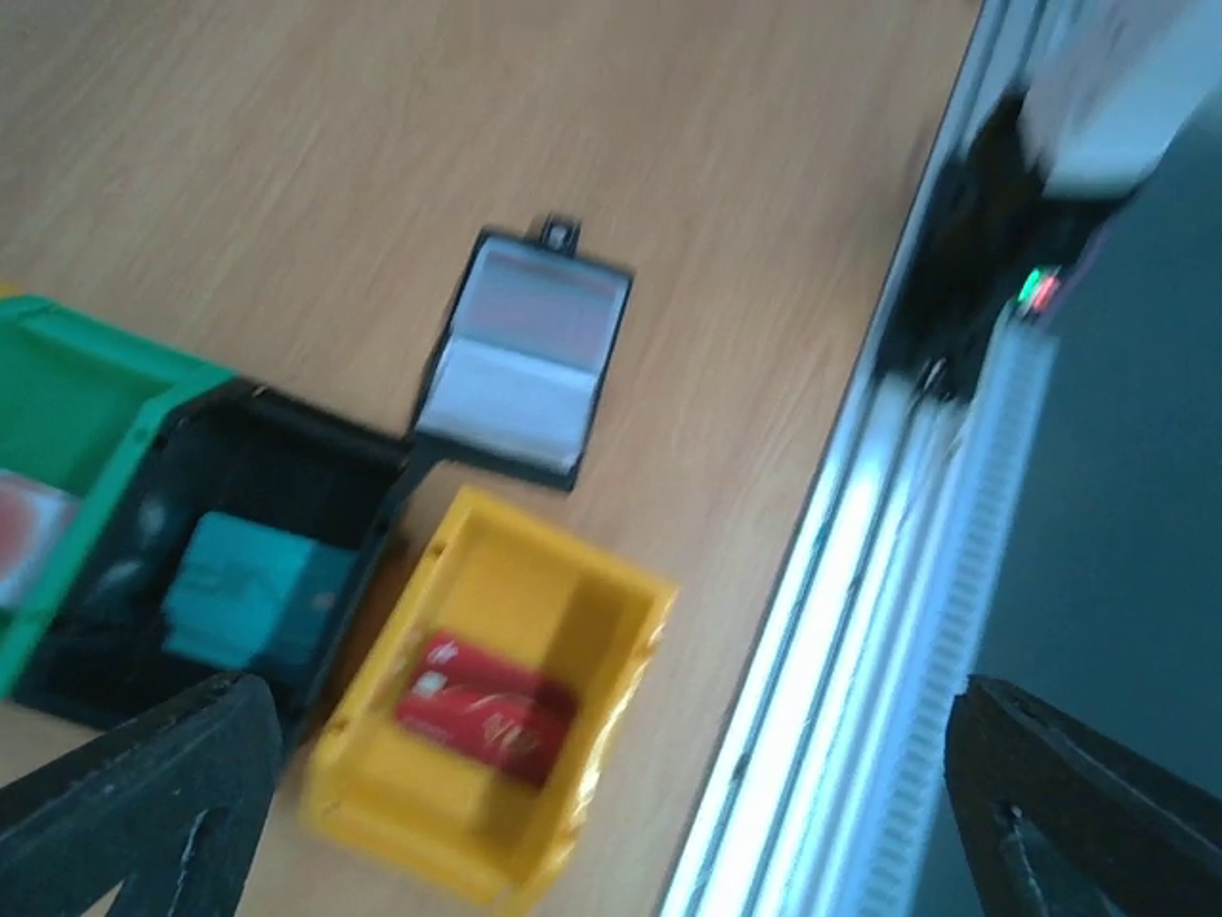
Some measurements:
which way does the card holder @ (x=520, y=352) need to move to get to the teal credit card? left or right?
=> left
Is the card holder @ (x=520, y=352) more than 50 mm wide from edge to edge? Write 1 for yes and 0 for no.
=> 1
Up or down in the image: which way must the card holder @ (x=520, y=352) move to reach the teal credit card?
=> down
